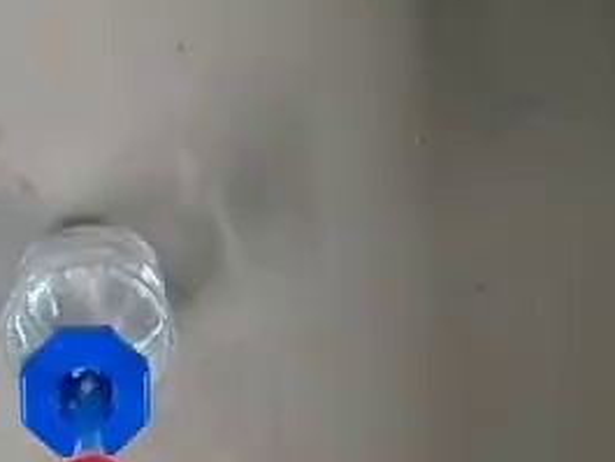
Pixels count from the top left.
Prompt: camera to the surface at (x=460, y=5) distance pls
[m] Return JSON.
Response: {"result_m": 0.338}

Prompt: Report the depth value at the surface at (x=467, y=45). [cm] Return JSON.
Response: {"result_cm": 34.2}

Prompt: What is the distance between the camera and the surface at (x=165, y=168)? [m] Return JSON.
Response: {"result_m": 0.327}

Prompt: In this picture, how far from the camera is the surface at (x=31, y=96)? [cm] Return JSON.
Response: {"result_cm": 31.1}

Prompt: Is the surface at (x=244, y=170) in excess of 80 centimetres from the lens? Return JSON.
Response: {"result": false}

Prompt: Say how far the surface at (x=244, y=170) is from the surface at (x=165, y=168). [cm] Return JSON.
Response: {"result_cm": 2.9}

